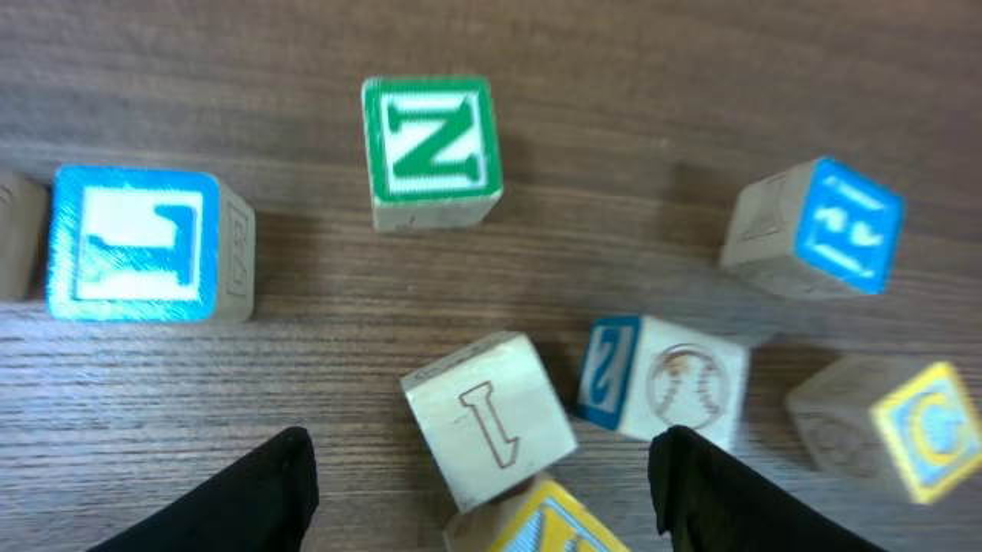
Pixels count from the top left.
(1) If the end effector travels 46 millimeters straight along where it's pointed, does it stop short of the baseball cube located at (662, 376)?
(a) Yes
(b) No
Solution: b
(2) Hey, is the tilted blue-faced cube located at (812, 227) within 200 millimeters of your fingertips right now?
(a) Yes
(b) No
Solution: a
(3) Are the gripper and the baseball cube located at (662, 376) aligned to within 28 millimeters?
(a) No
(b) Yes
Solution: a
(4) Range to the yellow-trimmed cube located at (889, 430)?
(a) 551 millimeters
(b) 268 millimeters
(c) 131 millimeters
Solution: c
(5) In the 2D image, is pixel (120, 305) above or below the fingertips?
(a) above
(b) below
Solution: a
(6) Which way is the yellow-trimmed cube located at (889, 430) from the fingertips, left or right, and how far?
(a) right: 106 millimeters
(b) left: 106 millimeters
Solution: a
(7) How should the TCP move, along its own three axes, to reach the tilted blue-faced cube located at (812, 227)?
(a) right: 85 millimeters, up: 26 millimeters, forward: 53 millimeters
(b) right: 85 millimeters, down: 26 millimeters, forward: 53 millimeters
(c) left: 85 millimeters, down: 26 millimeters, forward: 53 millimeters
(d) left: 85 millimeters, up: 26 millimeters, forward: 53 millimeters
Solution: a
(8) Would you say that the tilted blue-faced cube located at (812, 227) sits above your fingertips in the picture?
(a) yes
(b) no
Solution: a
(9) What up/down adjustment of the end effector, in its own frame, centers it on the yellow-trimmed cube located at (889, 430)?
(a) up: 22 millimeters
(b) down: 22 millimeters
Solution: b
